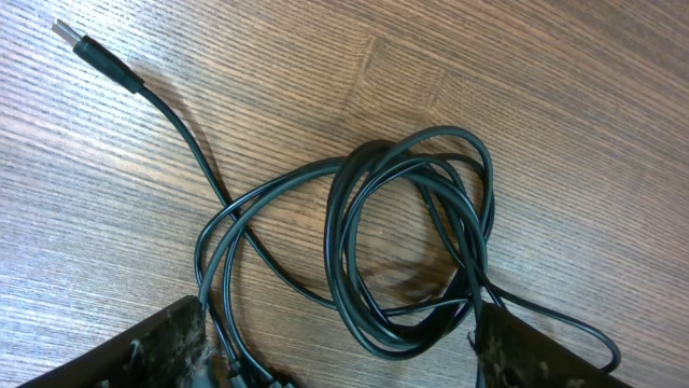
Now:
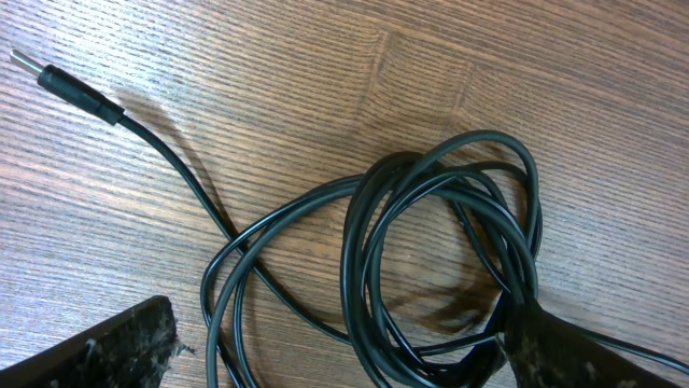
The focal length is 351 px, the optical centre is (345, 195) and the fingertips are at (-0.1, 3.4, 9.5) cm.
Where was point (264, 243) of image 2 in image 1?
[254, 211]
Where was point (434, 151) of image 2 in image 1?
[408, 140]
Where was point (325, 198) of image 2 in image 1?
[311, 175]
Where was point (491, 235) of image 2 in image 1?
[451, 218]
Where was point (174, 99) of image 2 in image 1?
[185, 77]
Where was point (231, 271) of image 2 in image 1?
[224, 235]
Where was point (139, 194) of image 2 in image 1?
[145, 159]
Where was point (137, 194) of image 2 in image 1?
[143, 159]
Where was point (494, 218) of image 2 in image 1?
[455, 203]
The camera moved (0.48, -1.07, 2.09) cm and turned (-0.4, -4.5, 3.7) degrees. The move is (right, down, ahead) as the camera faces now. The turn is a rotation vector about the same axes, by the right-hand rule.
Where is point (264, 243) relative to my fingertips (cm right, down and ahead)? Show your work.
In image 1: (254, 211)
Lens distortion: small
Without the rotation = (254, 211) rotated by (0.4, 4.5, -3.7) degrees = (284, 213)
Disparity in y = 213 - 243 = -30 px
Pixels from centre = 213 - 195 = 18 px
Depth = (focal length * move down - pixels from centre * move ahead) / disparity = (351 * (-1.07) - 18 * 2.09) / (-30) = (-375.57 - 37.62) / (-30) = -413.19 / (-30) = 13.8 cm
Right of the camera = (x - centre x) * depth / focal length = (264 - 345) * 13.8 / 351 = -3.2 cm
Down from the camera = (y - centre y) * depth / focal length = (243 - 195) * 13.8 / 351 = 1.9 cm
Offset = (right, down, depth) - fingertips = (-3.2, 1.9, 13.8) - (-0.1, 3.4, 9.5) = (-3.1, -1.5, 4.3) cm
Between the fingers? no
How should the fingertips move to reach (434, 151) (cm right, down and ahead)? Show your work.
In image 1: (408, 140)
Lens distortion: small
Without the rotation = (408, 140) rotated by (0.4, 4.5, -3.7) degrees = (433, 132)
Disparity in y = 132 - 151 = -19 px
Pixels from centre = 132 - 195 = -63 px
Depth = (focal length * move down - pixels from centre * move ahead) / disparity = (351 * (-1.07) - (-63) * 2.09) / (-19) = (-375.57 - (-131.67)) / (-19) = -243.9 / (-19) = 12.8 cm
Right of the camera = (x - centre x) * depth / focal length = (434 - 345) * 12.8 / 351 = 3.2 cm
Down from the camera = (y - centre y) * depth / focal length = (151 - 195) * 12.8 / 351 = -1.6 cm
Offset = (right, down, depth) - fingertips = (3.2, -1.6, 12.8) - (-0.1, 3.4, 9.5) = (3.3, -5.0, 3.3) cm
Between the fingers? no
